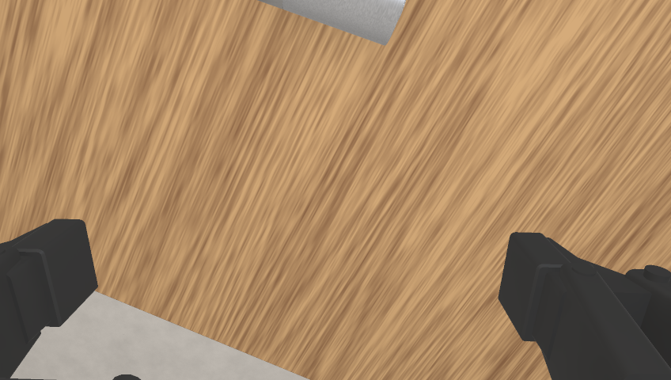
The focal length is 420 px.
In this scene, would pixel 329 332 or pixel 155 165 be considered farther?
pixel 329 332

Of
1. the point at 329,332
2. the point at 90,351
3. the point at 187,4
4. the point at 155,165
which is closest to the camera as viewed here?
the point at 187,4

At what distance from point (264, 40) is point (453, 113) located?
100mm

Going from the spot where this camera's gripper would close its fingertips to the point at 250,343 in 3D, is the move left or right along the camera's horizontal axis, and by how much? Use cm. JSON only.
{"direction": "left", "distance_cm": 4.3}

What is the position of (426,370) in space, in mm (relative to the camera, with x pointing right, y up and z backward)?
(59, -116, -270)

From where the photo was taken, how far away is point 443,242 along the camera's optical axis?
238 millimetres

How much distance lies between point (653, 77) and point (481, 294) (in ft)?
0.466

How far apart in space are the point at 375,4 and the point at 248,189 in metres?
0.115

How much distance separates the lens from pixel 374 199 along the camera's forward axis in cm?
22.9

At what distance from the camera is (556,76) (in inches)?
8.10

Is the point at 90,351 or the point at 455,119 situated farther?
the point at 90,351

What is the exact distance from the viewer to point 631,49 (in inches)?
7.91

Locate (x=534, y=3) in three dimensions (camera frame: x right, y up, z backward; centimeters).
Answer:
(9.2, 8.6, -19.5)

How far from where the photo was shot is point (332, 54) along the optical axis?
0.204m

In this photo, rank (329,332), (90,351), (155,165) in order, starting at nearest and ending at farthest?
(155,165) < (329,332) < (90,351)

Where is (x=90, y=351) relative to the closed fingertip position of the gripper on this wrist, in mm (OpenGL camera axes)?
(-660, -422, -1042)

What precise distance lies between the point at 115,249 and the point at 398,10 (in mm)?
200

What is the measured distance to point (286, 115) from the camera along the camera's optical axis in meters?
0.214

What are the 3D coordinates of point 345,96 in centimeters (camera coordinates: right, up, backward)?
(0.5, 4.7, -21.1)

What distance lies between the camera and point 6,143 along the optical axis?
0.728 feet

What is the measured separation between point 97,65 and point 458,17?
176 mm

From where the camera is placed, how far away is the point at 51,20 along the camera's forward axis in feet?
0.658

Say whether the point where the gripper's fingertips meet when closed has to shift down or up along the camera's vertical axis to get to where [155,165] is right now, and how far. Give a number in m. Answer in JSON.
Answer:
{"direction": "up", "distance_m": 0.032}

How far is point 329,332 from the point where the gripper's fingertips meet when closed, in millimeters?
166

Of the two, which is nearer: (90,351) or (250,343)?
(250,343)

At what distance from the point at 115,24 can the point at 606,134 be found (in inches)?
9.80

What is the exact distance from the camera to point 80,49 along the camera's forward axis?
205mm
